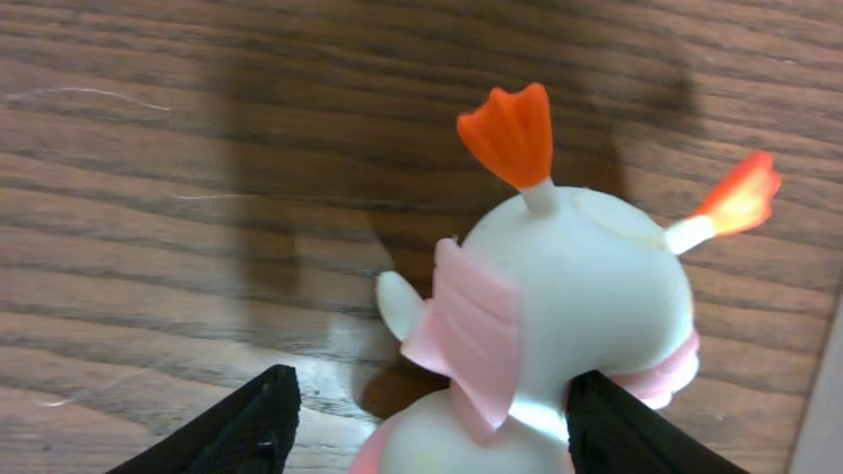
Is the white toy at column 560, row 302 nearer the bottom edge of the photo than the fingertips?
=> No.
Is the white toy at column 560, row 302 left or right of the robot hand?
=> Right.
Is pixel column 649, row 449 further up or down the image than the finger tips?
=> Down.
